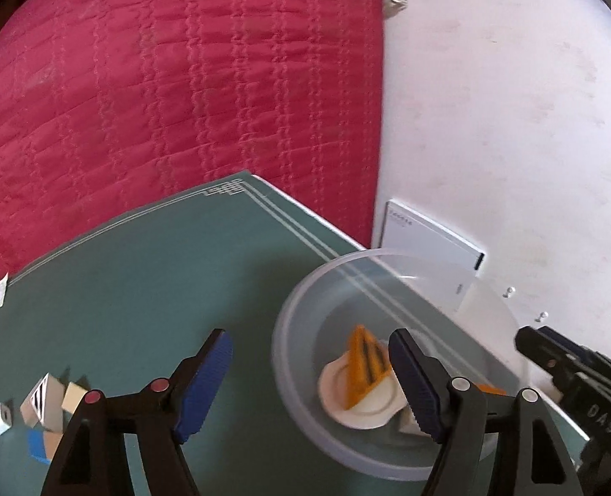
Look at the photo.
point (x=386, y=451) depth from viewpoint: 139 millimeters
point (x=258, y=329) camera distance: 237 millimeters
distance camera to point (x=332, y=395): 161 millimeters
